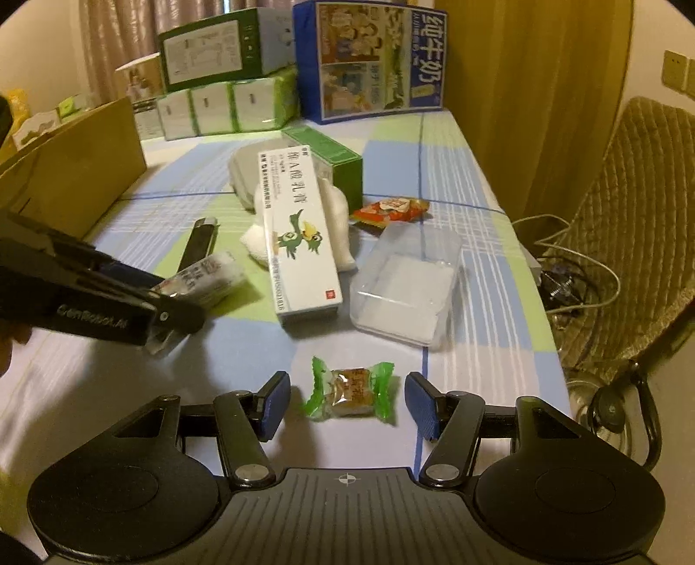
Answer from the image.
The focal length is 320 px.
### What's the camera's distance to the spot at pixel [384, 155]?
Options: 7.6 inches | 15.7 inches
15.7 inches

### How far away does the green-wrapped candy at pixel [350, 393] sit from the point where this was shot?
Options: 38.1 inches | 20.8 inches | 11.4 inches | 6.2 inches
6.2 inches

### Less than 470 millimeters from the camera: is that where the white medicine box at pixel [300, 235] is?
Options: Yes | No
Yes

